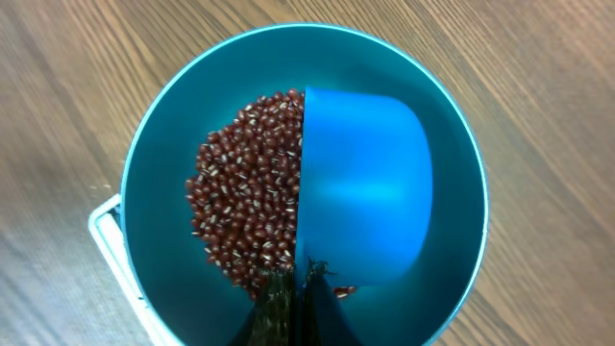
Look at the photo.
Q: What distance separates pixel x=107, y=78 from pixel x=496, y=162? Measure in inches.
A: 12.6 in.
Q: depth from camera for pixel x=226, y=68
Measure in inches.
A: 6.3 in.
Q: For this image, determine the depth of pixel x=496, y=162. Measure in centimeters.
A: 24.6 cm.
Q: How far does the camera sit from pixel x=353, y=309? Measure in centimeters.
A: 18.0 cm.
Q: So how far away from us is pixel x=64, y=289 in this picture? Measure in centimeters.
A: 23.7 cm.
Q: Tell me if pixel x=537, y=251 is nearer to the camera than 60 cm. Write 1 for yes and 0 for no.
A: 1
